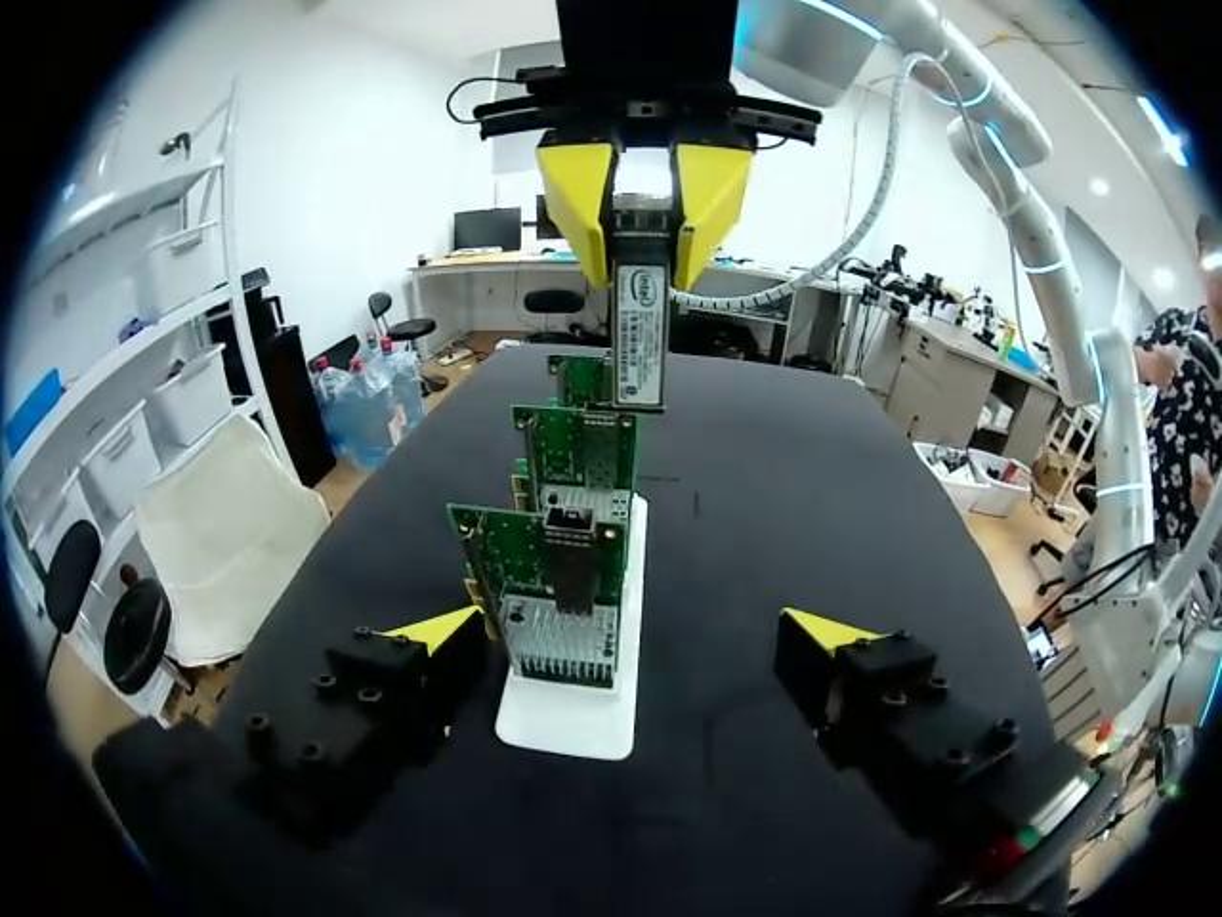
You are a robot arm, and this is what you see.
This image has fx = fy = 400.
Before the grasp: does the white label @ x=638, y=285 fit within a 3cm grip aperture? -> yes
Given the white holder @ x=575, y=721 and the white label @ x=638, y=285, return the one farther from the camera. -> the white holder
